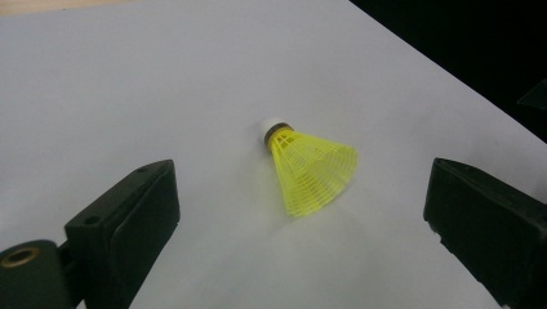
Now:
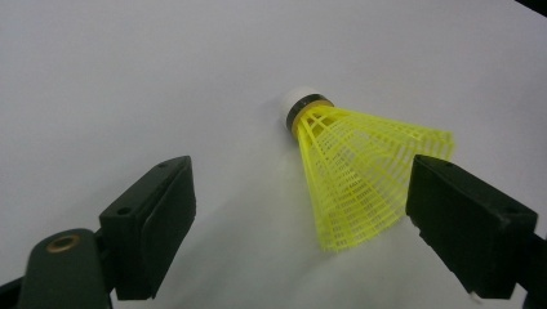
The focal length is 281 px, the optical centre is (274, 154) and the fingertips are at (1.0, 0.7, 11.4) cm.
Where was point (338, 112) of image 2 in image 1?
[296, 134]
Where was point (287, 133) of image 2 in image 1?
[264, 147]
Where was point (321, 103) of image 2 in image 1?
[286, 128]
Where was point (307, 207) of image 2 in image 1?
[279, 192]
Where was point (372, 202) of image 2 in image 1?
[317, 189]
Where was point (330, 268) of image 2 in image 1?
[292, 228]
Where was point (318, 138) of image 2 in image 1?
[284, 150]
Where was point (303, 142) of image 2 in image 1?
[275, 152]
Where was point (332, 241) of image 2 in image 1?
[293, 211]
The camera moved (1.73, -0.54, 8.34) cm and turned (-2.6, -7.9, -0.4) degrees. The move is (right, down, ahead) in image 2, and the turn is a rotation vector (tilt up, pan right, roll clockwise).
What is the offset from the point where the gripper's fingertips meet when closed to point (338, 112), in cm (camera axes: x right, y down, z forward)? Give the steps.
Same point in image 1: (296, 134)
Lens distortion: small, but the shift is too small to rely on once the turn is undone
Estimated depth ≈ 12.9 cm
Right of the camera = (x - centre x) * depth / focal length = (338 - 274) * 12.9 / 281 = 2.9 cm
Down from the camera = (y - centre y) * depth / focal length = (112 - 154) * 12.9 / 281 = -1.9 cm
Offset = (right, down, depth) - fingertips = (2.9, -1.9, 12.9) - (1.0, 0.7, 11.4) = (1.9, -2.6, 1.5) cm
If I closed now, would that point be between the fingertips? no
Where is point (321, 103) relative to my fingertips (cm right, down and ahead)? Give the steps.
Same point in image 1: (286, 128)
Lens distortion: small, but the shift is too small to rely on once the turn is undone
Estimated depth ≈ 13.9 cm
Right of the camera = (x - centre x) * depth / focal length = (321 - 274) * 13.9 / 281 = 2.3 cm
Down from the camera = (y - centre y) * depth / focal length = (103 - 154) * 13.9 / 281 = -2.5 cm
Offset = (right, down, depth) - fingertips = (2.3, -2.5, 13.9) - (1.0, 0.7, 11.4) = (1.3, -3.2, 2.5) cm
If I closed now, would that point be between the fingertips? no
